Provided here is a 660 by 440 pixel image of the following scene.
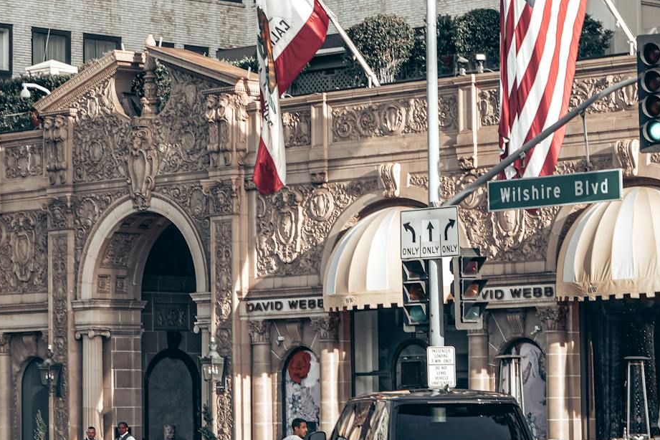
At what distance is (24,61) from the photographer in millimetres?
59313

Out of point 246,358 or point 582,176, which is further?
point 246,358

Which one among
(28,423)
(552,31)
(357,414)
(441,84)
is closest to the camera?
(357,414)

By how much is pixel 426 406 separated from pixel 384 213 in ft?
46.3

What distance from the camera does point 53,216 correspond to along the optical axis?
4138 centimetres

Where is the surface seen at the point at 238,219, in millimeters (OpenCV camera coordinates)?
(-1721, -6, 38262)

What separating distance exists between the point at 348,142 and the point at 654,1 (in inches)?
309

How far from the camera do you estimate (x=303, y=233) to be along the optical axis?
37.6 m

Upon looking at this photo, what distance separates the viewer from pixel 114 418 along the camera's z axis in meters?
40.9

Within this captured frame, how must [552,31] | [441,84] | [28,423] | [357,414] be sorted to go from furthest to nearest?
[28,423]
[441,84]
[552,31]
[357,414]

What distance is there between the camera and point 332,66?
40288 millimetres

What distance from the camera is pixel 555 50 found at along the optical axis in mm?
30080

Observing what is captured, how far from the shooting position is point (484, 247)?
34.9 meters

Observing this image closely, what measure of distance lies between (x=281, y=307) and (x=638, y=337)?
7118 mm

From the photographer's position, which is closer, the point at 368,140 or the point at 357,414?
the point at 357,414

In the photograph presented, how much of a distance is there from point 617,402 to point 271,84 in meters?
7.83

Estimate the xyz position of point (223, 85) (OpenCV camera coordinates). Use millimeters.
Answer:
(-2012, -2534, 38498)

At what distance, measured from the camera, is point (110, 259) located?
4102cm

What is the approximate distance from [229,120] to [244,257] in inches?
102

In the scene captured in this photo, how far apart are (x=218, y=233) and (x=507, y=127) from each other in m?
9.21

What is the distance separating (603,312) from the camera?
112ft

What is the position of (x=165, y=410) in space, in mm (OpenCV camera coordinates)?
(-3418, 3948, 42255)
